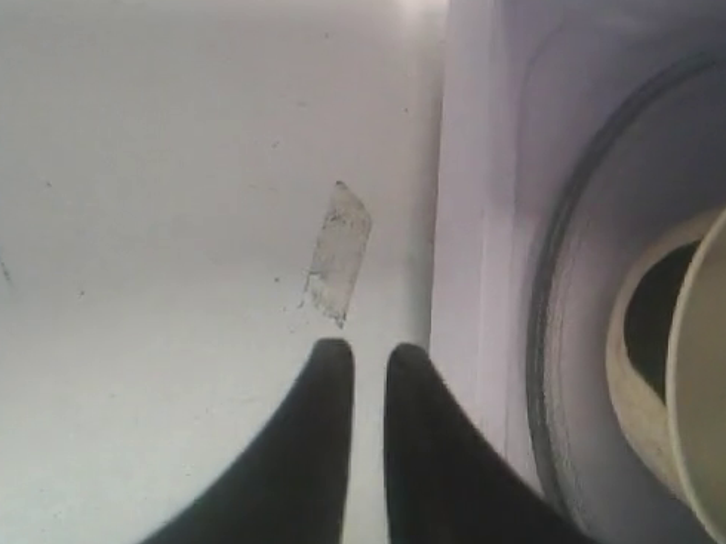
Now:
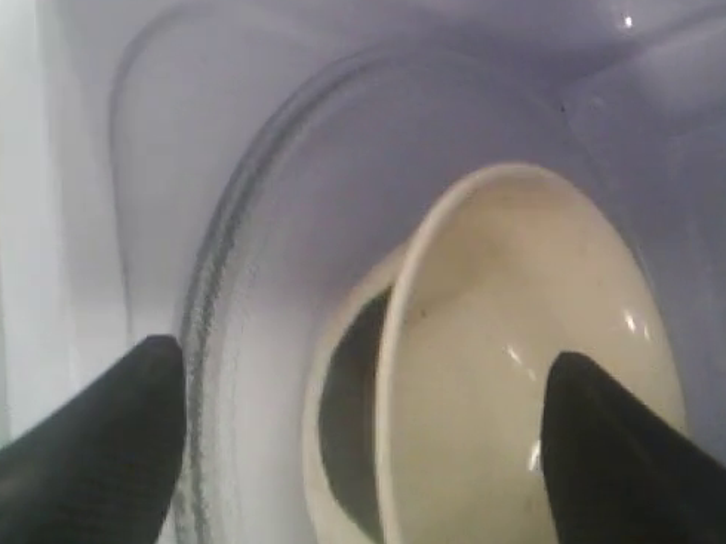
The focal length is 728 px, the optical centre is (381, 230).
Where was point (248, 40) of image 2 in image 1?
[616, 38]
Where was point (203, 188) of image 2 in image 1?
[569, 150]
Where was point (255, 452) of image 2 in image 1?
[575, 332]
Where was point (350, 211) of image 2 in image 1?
[668, 175]
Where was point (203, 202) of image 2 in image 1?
[567, 159]
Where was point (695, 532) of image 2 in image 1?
on the gripper
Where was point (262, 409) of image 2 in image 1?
[583, 306]
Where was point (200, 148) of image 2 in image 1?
[571, 121]
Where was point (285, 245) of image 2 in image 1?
[616, 196]
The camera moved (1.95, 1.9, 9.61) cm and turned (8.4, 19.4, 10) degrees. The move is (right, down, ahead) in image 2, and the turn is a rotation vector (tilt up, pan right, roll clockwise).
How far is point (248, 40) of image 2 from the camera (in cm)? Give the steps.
In image 1: (616, 38)
Lens distortion: small
Without the rotation = (616, 38) rotated by (-8.4, -19.4, -10) degrees = (335, 140)
Disparity in y = 140 - 40 = 100 px
Pixels from centre = 140 - 230 = -90 px
Depth = (focal length × move down - pixels from centre × move ahead) / disparity = (728 × 1.9 - (-90) × 9.61) / 100 = (1383.2 - (-864.9)) / 100 = 2248.1 / 100 = 22.5 cm
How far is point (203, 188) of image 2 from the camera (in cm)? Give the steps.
In image 1: (569, 150)
Lens distortion: small
Without the rotation = (569, 150) rotated by (-8.4, -19.4, -10) degrees = (312, 249)
Disparity in x = 312 - 203 = 109 px
Pixels from centre = 312 - 381 = -69 px
Depth = (focal length × move right - pixels from centre × move ahead) / disparity = (728 × 1.95 - (-69) × 9.61) / 109 = (1419.6 - (-663.09)) / 109 = 2082.69 / 109 = 19.1 cm
